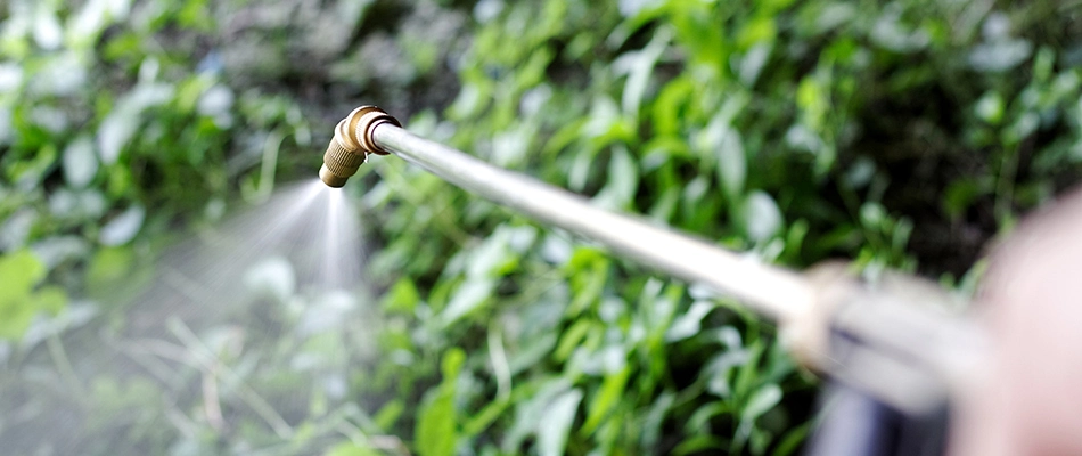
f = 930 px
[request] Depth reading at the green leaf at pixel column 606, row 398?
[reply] 23.3 inches
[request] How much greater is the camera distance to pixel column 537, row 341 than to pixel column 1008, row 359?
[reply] 20.3 inches
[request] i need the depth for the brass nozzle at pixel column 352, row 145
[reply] 16.5 inches
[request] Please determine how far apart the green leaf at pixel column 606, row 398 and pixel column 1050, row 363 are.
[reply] 16.4 inches
